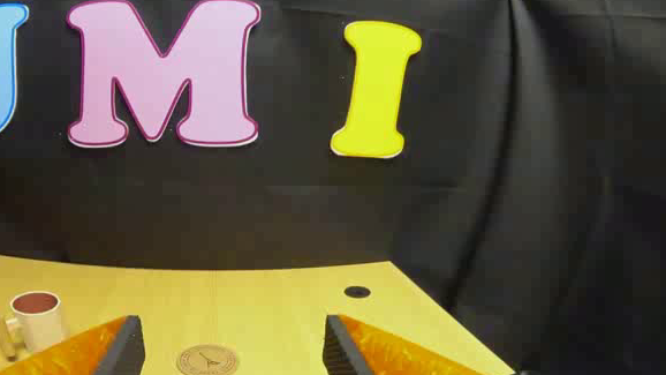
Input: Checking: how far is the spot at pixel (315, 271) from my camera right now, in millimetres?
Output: 805mm from the camera.
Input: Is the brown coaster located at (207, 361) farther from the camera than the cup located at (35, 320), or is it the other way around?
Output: It's the brown coaster.
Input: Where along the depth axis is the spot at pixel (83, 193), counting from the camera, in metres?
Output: About 0.62m from the camera.
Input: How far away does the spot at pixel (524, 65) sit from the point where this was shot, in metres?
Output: That's 0.82m.
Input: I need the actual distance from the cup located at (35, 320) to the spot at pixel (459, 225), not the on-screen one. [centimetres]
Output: Just about 92cm.
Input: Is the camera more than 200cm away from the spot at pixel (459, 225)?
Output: no
